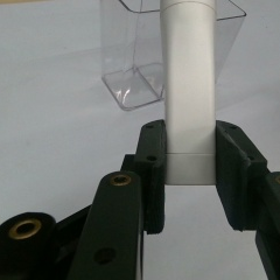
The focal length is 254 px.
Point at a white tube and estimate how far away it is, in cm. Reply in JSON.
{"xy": [189, 99], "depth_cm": 9.2}
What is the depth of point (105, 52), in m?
0.24
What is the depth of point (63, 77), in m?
0.27
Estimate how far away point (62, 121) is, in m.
0.23
